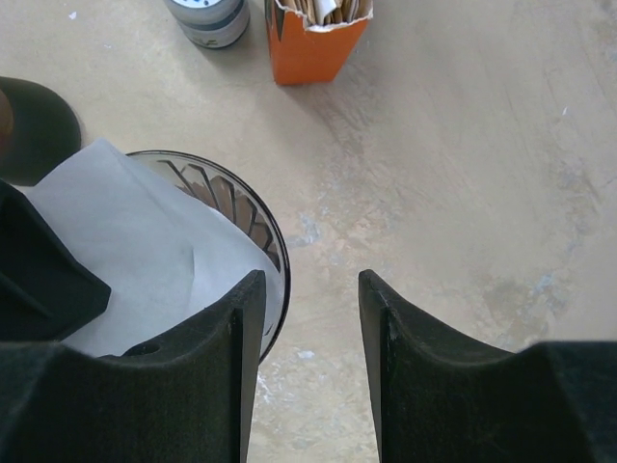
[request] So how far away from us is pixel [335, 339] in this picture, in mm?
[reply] 381 mm.
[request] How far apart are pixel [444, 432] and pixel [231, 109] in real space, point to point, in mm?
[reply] Just about 339 mm.
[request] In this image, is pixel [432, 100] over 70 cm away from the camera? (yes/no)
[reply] No.
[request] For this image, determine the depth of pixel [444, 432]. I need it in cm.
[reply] Somewhere near 5.9 cm.
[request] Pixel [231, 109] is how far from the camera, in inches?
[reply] 13.7 in from the camera.
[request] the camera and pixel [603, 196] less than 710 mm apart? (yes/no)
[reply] Yes.
